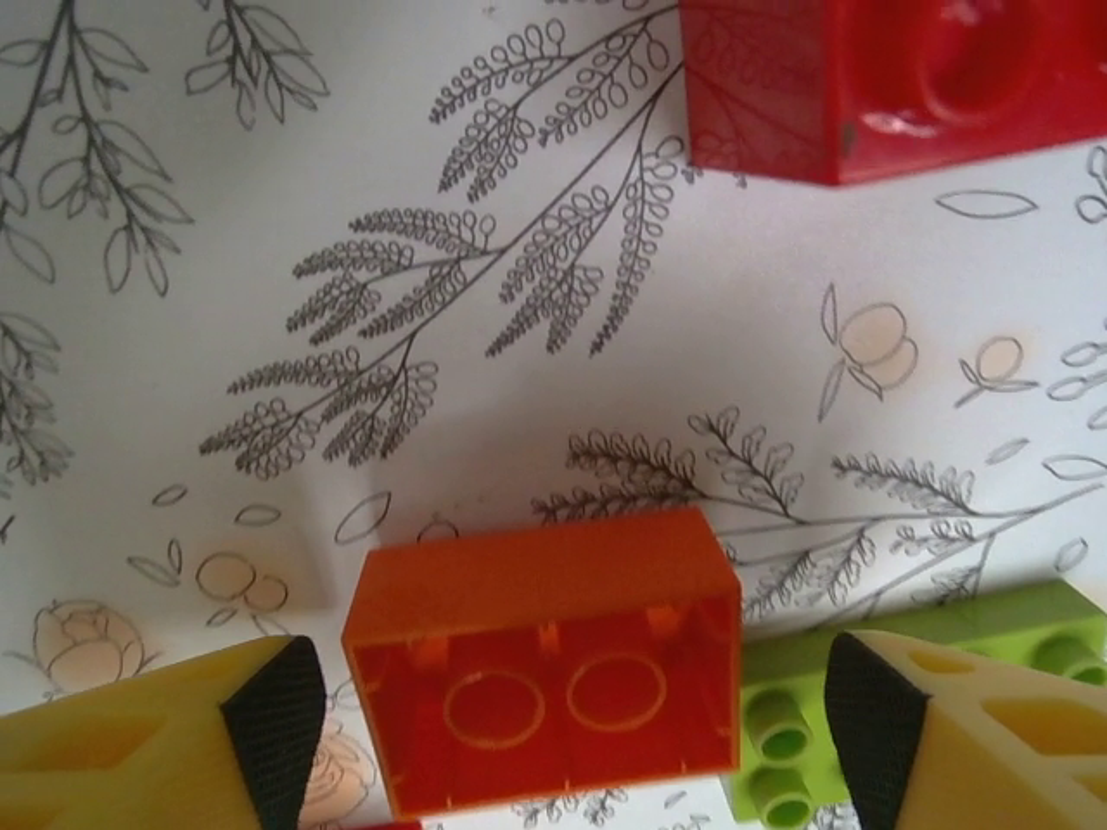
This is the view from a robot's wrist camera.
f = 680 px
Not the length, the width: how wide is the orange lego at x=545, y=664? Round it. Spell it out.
five centimetres

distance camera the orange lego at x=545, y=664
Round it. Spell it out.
nine centimetres

